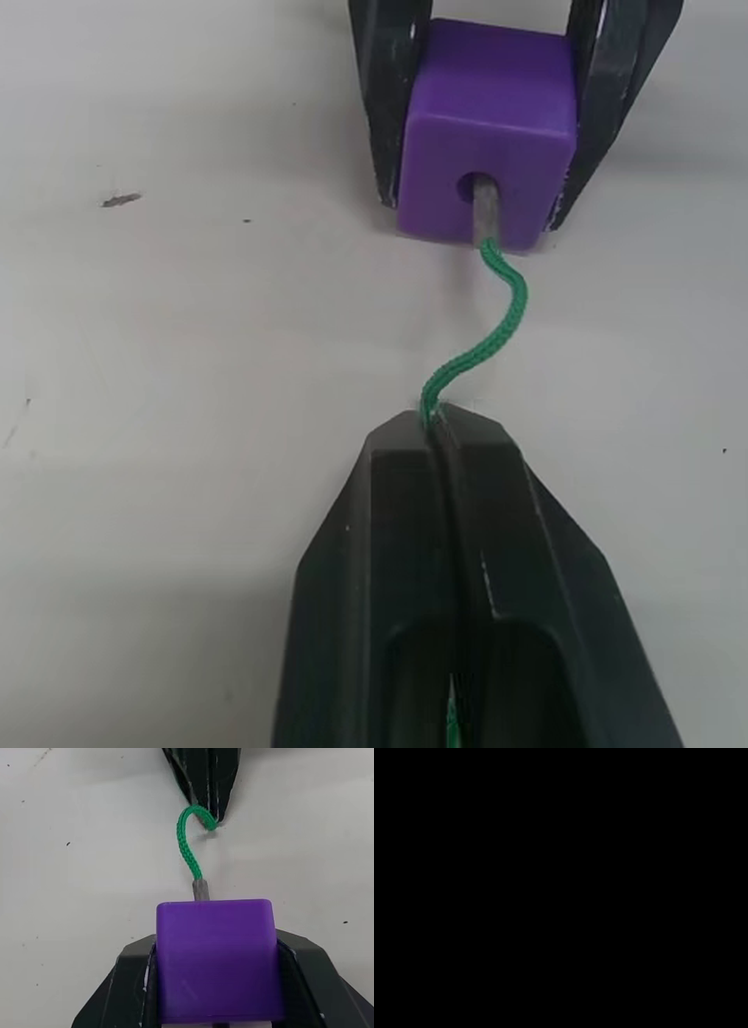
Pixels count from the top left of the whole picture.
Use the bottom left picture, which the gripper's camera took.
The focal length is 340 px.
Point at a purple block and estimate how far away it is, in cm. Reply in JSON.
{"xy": [219, 961], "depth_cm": 7.9}
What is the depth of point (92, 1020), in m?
0.065
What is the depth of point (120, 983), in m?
0.071
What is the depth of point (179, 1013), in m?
0.076
